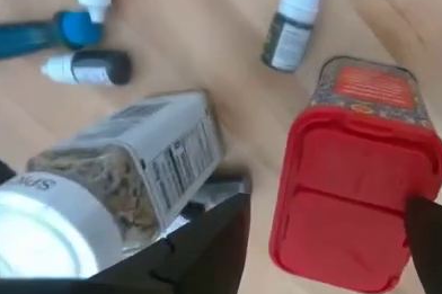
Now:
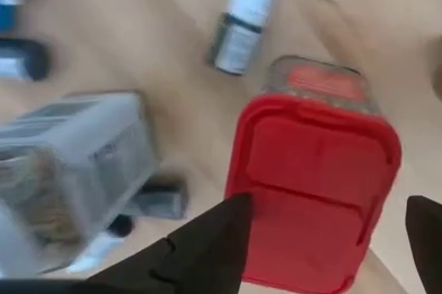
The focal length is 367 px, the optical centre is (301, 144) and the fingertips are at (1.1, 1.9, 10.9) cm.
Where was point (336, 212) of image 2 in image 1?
[382, 217]
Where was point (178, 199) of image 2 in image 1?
[243, 188]
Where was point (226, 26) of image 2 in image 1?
[277, 26]
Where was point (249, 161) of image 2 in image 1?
[300, 169]
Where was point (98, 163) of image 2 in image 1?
[171, 158]
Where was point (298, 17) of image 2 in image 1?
[348, 10]
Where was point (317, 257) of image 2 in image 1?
[363, 257]
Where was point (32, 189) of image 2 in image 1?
[116, 182]
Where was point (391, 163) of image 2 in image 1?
[438, 172]
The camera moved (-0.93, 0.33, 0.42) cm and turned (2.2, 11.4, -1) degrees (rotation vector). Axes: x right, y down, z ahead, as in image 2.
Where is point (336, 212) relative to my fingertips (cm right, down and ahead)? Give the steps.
Match in image 1: (382, 217)
Lens distortion: small
Corrected for the turn = (382, 217) rotated by (-2.2, -11.4, 1) degrees = (307, 231)
Shift in x = 307 - 336 = -29 px
Pixels from centre = 307 - 301 = 6 px
Depth = (focal length * move right - pixels from centre * move ahead) / shift = (367 * (-0.93) - 6 * 0.42) / (-29) = (-341.31 - 2.52) / (-29) = -343.83 / (-29) = 11.9 cm
Right of the camera = (x - centre x) * depth / focal length = (336 - 301) * 11.9 / 367 = 1.1 cm
Down from the camera = (y - centre y) * depth / focal length = (212 - 144) * 11.9 / 367 = 2.2 cm
Offset = (right, down, depth) - fingertips = (1.1, 2.2, 11.9) - (1.1, 1.9, 10.9) = (0.0, 0.3, 1.0) cm
Is that point where the fingertips would close? maybe
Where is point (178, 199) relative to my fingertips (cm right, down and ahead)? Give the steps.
Match in image 1: (243, 188)
Lens distortion: small
Corrected for the turn = (243, 188) rotated by (-2.2, -11.4, 1) degrees = (163, 203)
Shift in x = 163 - 178 = -15 px
Pixels from centre = 163 - 301 = -138 px
Depth = (focal length * move right - pixels from centre * move ahead) / shift = (367 * (-0.93) - (-138) * 0.42) / (-15) = (-341.31 - (-57.96)) / (-15) = -283.35 / (-15) = 18.9 cm
Right of the camera = (x - centre x) * depth / focal length = (178 - 301) * 18.9 / 367 = -6.3 cm
Down from the camera = (y - centre y) * depth / focal length = (199 - 144) * 18.9 / 367 = 2.8 cm
Offset = (right, down, depth) - fingertips = (-6.3, 2.8, 18.9) - (1.1, 1.9, 10.9) = (-7.4, 0.9, 8.0) cm
Is that point where the fingertips would close? no
